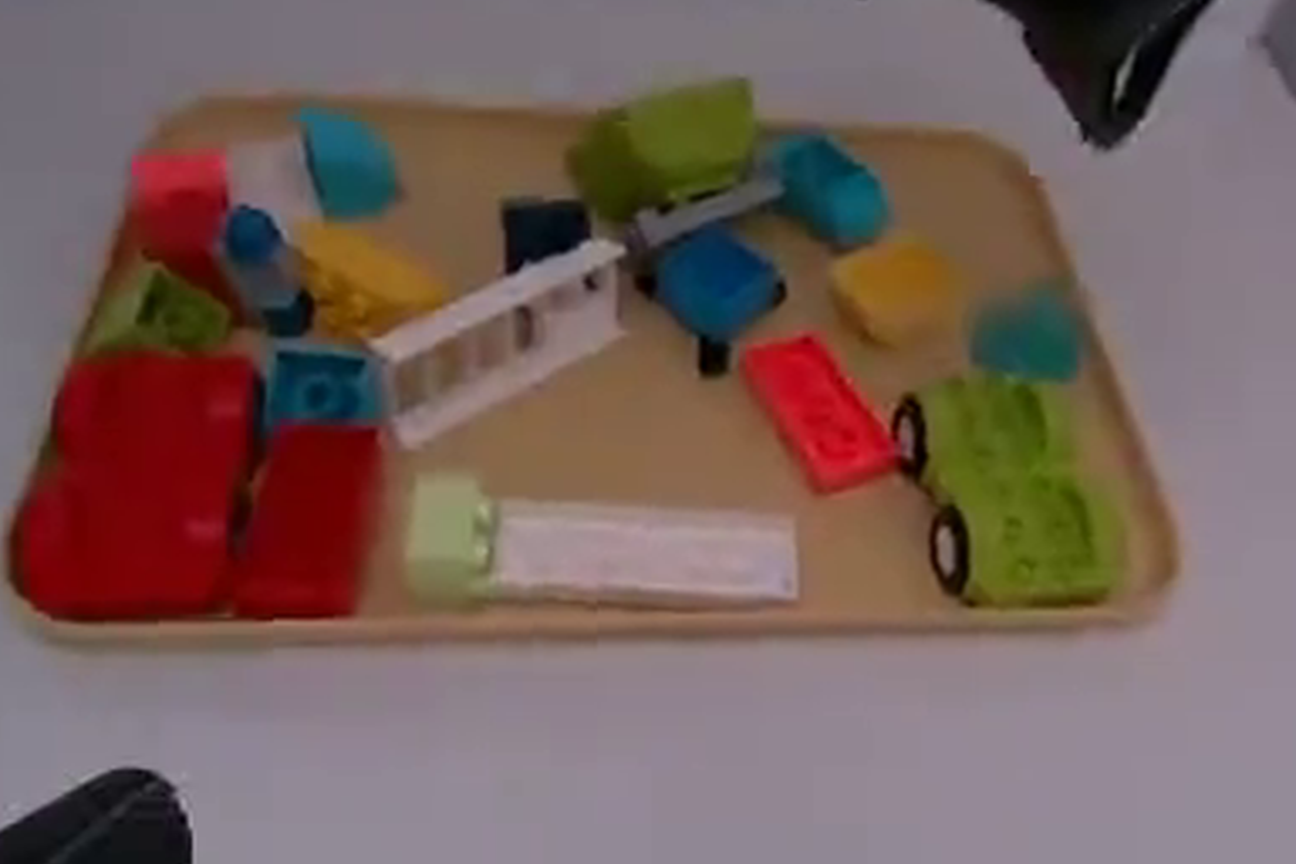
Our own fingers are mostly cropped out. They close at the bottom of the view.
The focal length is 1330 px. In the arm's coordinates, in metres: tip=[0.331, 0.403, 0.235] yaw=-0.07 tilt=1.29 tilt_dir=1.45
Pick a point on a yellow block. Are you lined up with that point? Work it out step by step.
Yellow block: at (366, 285)
Where the gripper would land if lowered vertically: below the picture
Error right in the picture ≈ -0.123 m
Error up in the picture ≈ 0.307 m
Picture right, in the arm's axes = (cos(yaw), sin(yaw)) = (cos(-0.07), sin(-0.07)) = (0.998, -0.070)
Picture up, in the arm's axes = (-sin(yaw), cos(yaw)) = (0.070, 0.998)
Move = error right × picture right + error up × picture up = -0.123 × (0.998, -0.070) + 0.307 × (0.070, 0.998) = (-0.101, 0.315) m
Goal = tip + move = (0.331, 0.403) + (-0.101, 0.315) = (0.230, 0.718) m
Length of the move = √((-0.101)² + 0.315²) = 0.331 m
Lined up (within 0.02 m)? 0.331 ≥ 0.02, so no
